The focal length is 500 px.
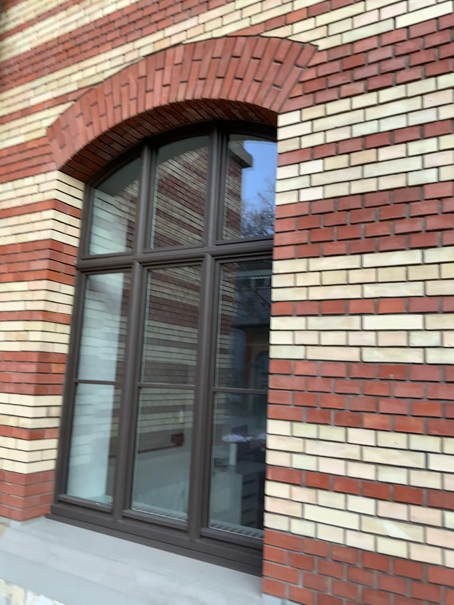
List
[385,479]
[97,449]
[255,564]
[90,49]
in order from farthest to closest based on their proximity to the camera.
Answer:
[97,449] → [90,49] → [255,564] → [385,479]

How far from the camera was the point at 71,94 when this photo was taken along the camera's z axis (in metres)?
3.53

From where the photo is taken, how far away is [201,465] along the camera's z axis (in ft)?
9.32

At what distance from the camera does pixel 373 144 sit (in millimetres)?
2328

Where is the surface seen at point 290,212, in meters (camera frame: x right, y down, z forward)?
(0.32, -0.41, 2.50)

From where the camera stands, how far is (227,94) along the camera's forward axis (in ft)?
9.28

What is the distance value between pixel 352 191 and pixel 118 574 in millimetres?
2260

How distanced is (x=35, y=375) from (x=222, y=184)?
5.74 feet

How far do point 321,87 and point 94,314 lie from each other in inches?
92.9

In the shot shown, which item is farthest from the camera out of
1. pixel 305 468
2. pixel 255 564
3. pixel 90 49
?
pixel 90 49

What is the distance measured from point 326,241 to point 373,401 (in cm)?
76

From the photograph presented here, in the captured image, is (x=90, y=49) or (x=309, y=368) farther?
(x=90, y=49)

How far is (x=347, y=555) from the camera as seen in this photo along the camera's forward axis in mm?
2113

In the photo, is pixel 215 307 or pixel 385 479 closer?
pixel 385 479

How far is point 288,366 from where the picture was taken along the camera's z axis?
2.38 meters

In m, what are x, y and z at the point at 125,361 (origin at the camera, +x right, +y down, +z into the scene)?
(-0.64, 0.42, 3.22)

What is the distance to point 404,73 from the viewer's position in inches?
91.0

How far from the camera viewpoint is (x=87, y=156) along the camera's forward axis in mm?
3545

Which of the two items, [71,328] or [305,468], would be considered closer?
[305,468]

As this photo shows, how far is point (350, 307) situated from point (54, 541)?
2201 millimetres

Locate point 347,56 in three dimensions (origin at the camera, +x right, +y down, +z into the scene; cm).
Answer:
(60, -118, 247)

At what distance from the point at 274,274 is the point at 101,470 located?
2280 mm

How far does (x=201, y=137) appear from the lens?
11.1 ft
